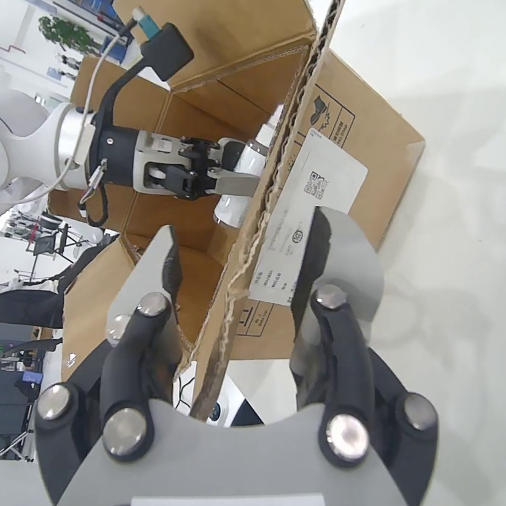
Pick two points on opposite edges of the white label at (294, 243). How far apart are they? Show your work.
Actual size ~ 12.0 cm
Edges: (267, 301), (340, 148)
Size in pixels = sqrt((340 - 267)**2 + (301 - 148)**2) = 170 px
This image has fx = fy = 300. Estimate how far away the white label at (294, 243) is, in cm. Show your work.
Depth = focal length * actual size / size in pixels = 300 * 12.0 / 170 = 21.2 cm
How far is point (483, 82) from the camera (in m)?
0.241
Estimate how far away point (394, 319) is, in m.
0.253
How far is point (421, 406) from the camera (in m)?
0.066
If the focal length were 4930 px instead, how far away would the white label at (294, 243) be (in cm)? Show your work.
Depth = focal length * actual size / size in pixels = 4930 * 12.0 / 170 = 348.0 cm
